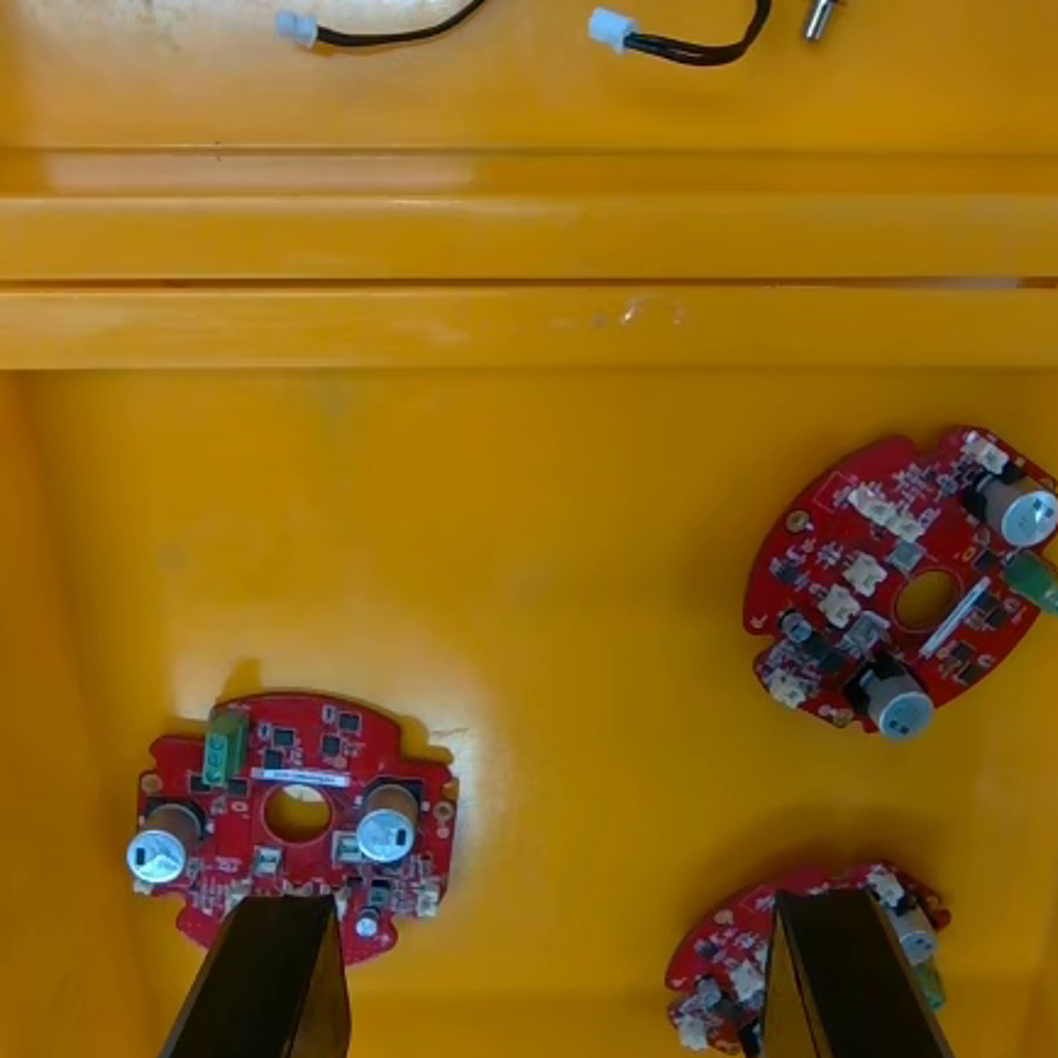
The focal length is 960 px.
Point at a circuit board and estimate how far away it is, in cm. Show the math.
Pixel: (238, 844)
Opposite edges: (137, 806), (452, 843)
Apparent size = √((452 − 137)² + (843 − 806)²) = 317 px
True size ≈ 9.2 cm
Depth = focal length × true size ÷ apparent size = 960 × 9.2 ÷ 317 = 27.9 cm
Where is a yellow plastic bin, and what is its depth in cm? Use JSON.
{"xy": [514, 392], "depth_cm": 24.5}
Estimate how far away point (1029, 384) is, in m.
0.251
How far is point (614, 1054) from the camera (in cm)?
32.8
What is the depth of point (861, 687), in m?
0.266
